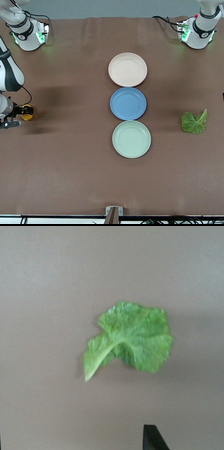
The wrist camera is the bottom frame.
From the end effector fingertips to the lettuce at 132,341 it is 0.26 metres.
